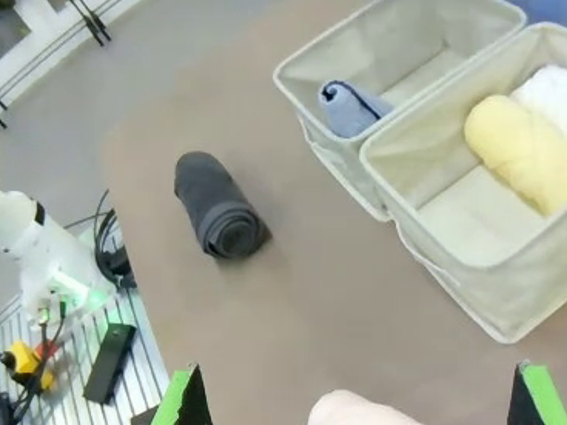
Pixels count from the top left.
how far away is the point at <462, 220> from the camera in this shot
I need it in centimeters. ~62 cm
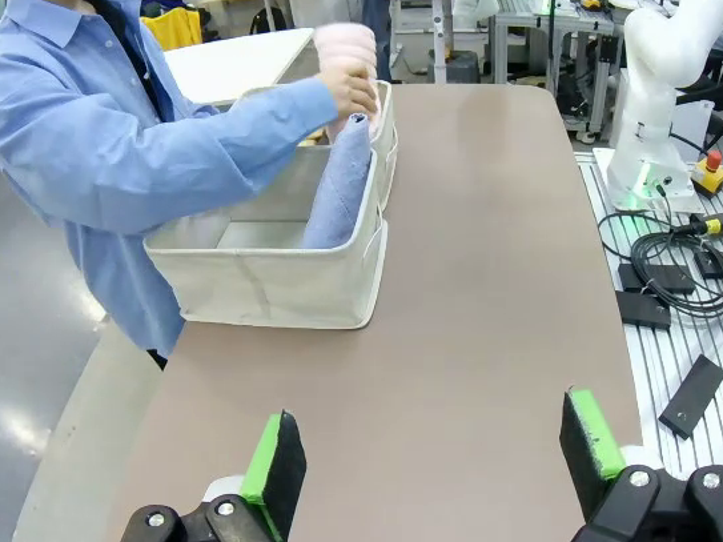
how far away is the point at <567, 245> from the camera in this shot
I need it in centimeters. ~67 cm
